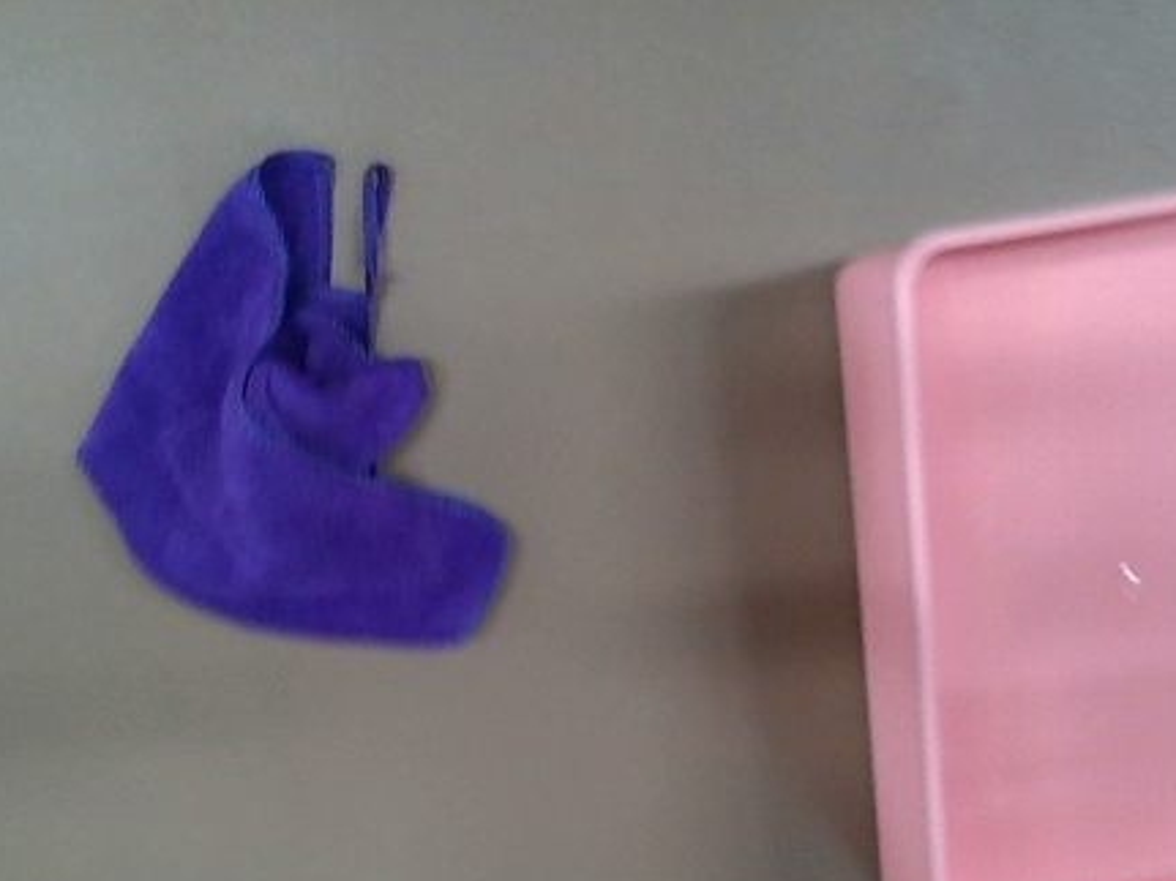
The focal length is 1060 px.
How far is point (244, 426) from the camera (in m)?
0.38
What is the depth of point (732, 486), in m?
0.43
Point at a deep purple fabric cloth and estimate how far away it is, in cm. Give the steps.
Location: (290, 454)
Edge pixels: (205, 225), (341, 640)
Size in pixels = √((341 − 205)² + (640 − 225)²) = 437 px
Physical size ≈ 17.0 cm
Distance from the camera = focal length × physical size / size in pixels = 1060 × 17.0 / 437 = 41.2 cm
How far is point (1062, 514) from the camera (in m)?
0.43
